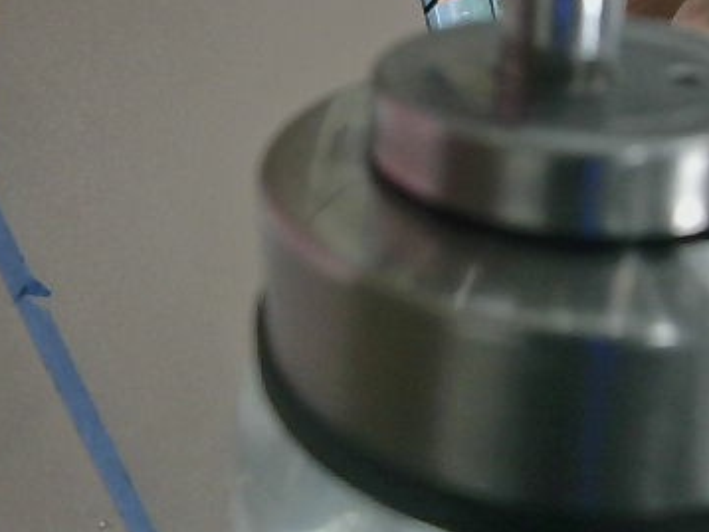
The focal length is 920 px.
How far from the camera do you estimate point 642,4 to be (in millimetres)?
1477

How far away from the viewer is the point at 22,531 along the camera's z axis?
0.274 meters

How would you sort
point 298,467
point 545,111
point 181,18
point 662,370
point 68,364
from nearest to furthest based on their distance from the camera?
point 662,370, point 545,111, point 298,467, point 68,364, point 181,18

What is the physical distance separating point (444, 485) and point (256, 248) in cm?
19.9

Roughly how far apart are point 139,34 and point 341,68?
6.71 inches

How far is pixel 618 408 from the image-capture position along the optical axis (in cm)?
20.6

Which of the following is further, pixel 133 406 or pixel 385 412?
pixel 133 406

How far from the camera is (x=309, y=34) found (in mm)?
454

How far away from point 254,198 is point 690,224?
0.703 ft

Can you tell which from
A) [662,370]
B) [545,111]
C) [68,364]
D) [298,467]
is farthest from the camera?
[68,364]

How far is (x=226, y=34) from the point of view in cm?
38.2

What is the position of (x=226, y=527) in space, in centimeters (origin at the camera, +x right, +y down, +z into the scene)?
(-4.9, 10.0, 36.9)

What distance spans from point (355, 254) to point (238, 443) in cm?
16.1

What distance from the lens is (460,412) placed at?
20.9 centimetres

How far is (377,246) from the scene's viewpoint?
0.226 metres

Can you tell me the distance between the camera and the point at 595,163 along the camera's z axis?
0.707 ft

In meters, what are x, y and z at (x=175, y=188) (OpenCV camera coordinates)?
(-0.066, -0.029, 0.345)

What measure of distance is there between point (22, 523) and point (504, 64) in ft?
0.612

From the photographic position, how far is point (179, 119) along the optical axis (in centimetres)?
34.9

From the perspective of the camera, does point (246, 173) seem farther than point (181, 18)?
Yes

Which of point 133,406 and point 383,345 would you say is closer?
point 383,345

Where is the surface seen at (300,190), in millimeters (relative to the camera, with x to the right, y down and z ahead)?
(-16, -22, 270)

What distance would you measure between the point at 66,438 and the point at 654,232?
18.5cm
